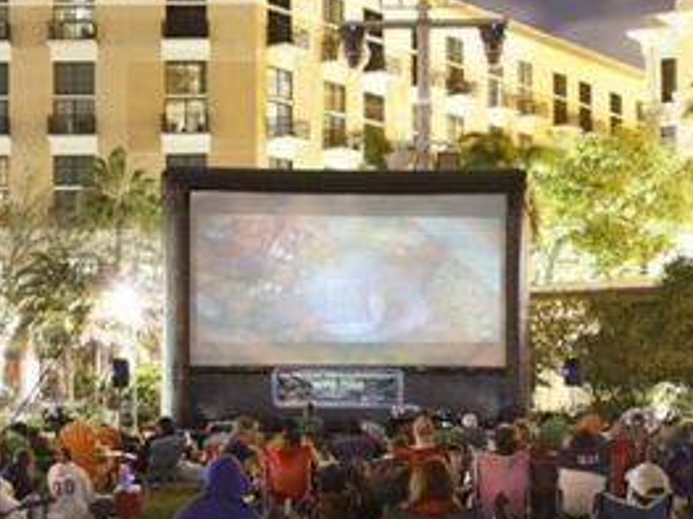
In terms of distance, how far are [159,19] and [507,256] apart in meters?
37.3

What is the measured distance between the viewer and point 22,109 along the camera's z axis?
205ft

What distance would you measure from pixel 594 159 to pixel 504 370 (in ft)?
104

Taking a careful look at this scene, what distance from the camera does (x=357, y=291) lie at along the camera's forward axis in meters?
27.2

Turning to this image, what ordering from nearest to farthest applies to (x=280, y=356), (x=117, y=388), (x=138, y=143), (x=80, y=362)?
(x=280, y=356)
(x=117, y=388)
(x=80, y=362)
(x=138, y=143)

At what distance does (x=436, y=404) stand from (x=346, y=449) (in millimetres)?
10774

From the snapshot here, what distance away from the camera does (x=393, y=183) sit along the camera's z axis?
27.2 m

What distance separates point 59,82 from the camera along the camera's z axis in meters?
62.7

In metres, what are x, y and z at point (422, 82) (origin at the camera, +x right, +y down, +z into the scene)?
(1.13, -2.62, 28.59)

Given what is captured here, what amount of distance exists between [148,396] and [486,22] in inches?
442

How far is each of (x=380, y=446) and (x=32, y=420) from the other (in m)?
15.7

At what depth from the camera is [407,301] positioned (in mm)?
27322

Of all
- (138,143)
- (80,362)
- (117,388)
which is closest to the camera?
(117,388)

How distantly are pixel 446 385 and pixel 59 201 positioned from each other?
1368 inches

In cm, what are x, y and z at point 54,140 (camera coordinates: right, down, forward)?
(-943, -382, 6203)

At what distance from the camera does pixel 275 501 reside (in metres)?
15.3

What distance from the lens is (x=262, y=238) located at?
88.9 feet

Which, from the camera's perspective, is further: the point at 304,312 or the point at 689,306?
the point at 689,306

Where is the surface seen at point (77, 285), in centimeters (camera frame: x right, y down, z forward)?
(-568, 56, 4075)

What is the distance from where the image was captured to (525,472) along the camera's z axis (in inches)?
578

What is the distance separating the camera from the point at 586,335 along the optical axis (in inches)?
1404

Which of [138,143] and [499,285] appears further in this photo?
[138,143]
